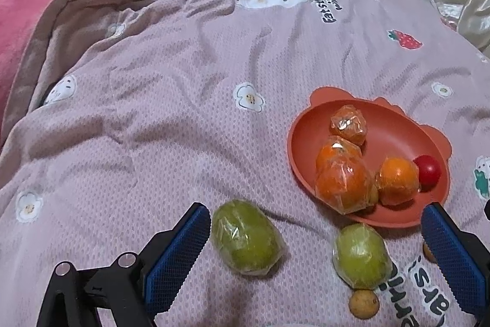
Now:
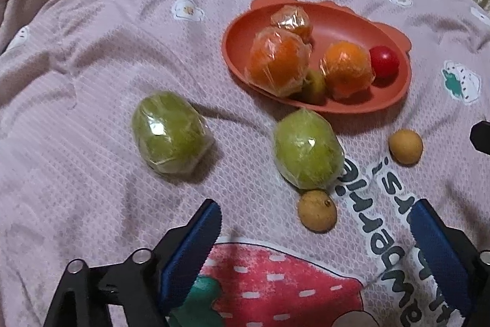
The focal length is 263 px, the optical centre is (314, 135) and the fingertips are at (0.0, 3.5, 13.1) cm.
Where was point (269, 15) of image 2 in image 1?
[328, 114]
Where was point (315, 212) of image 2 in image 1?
[365, 308]
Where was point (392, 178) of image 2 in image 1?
[422, 273]
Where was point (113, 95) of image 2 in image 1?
[179, 184]
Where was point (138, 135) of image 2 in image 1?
[221, 244]
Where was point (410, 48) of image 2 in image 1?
[450, 153]
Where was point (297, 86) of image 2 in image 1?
[360, 207]
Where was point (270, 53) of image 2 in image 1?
[343, 184]
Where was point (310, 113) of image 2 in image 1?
[368, 230]
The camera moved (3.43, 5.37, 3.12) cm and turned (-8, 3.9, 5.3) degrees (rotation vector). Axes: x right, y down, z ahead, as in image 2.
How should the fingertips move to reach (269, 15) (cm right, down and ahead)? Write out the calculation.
Same point in image 1: (328, 114)
Lens distortion: too large to triangulate
Estimated depth ≈ 22.4 cm
Right of the camera ≈ -4.2 cm
Down from the camera ≈ -11.2 cm
Offset = (right, down, depth) − fingertips = (-4.2, -11.2, 22.4) − (0.0, 3.5, 13.1) = (-4.2, -14.7, 9.3) cm
Would closing now pinch that exact spot? no
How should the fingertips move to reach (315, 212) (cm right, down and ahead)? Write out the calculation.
Same point in image 1: (365, 308)
Lens distortion: too large to triangulate
Estimated depth ≈ 14.3 cm
Right of the camera = (x − centre x) × depth / focal length = (315 − 314) × 14.3 / 263 = 0.1 cm
Down from the camera = (y − centre y) × depth / focal length = (212 − 135) × 14.3 / 263 = 4.2 cm
Offset = (right, down, depth) − fingertips = (0.1, 4.2, 14.3) − (0.0, 3.5, 13.1) = (0.1, 0.7, 1.2) cm
Would closing now pinch that exact spot? maybe
